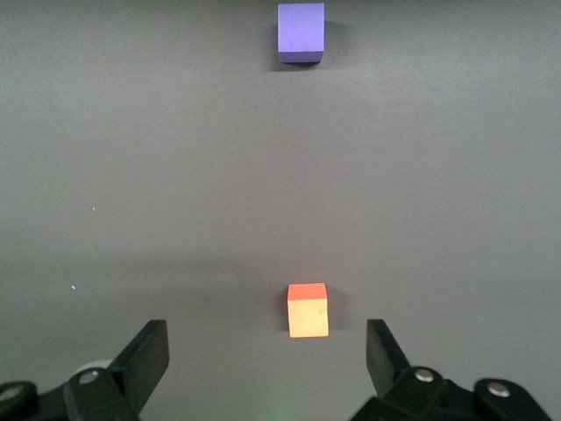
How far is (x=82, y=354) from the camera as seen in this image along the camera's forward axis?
2.016 feet

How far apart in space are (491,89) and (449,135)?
8.8cm

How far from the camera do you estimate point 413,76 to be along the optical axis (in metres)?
0.51

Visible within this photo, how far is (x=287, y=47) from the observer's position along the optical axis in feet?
1.50

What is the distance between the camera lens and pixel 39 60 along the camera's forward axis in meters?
0.53

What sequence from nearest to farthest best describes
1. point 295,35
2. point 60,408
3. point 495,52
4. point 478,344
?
1. point 60,408
2. point 295,35
3. point 495,52
4. point 478,344

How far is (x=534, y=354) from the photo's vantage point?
57.5 centimetres

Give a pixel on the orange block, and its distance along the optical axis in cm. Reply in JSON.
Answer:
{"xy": [308, 312], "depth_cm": 52.3}

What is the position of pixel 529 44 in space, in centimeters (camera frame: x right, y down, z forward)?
(35.9, -24.4, 49.0)

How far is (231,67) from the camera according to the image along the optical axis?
0.52 metres

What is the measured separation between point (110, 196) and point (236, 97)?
0.26 metres

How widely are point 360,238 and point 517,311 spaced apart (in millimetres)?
295

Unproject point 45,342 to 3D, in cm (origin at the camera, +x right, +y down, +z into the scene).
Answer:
(-43.4, 23.9, 61.3)

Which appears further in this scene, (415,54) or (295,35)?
(415,54)

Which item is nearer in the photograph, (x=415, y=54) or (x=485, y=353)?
(x=415, y=54)

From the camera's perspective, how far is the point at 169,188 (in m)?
0.55

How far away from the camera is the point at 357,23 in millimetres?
496
